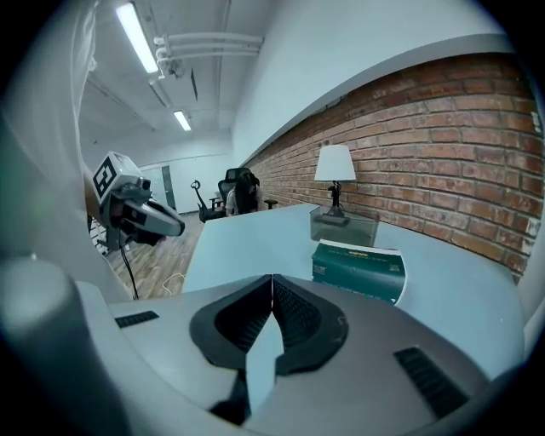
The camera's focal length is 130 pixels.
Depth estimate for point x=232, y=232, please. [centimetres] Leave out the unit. 57.4
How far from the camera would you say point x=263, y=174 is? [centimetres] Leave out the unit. 208.9
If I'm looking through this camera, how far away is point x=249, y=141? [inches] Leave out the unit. 83.1
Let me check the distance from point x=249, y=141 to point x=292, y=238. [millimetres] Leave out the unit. 2214
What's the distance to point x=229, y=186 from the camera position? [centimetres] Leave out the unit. 147.1
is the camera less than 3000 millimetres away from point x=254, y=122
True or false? true
